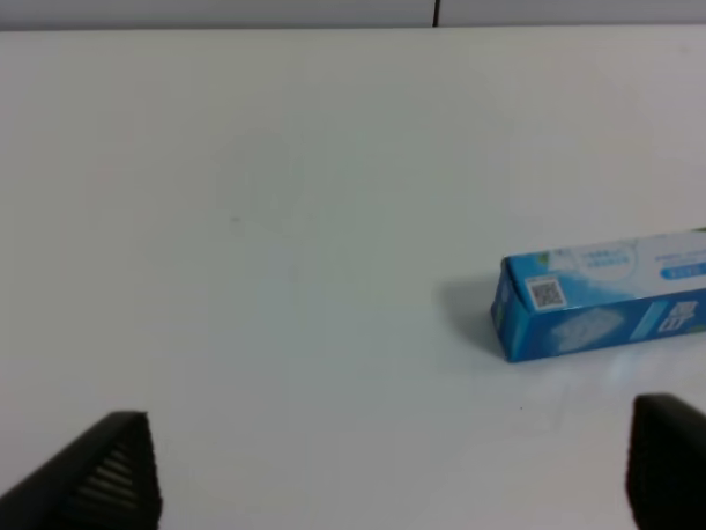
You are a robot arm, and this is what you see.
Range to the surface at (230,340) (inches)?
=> Roughly 15.8 in.
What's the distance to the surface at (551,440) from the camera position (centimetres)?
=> It's 35.8 cm away.
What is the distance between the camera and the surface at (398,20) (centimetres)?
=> The camera is 62.0 cm from the surface at (398,20).
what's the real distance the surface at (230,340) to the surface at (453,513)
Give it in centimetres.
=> 15.4 cm
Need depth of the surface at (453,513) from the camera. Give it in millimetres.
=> Around 335 mm.
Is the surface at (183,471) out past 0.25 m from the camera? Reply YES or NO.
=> YES
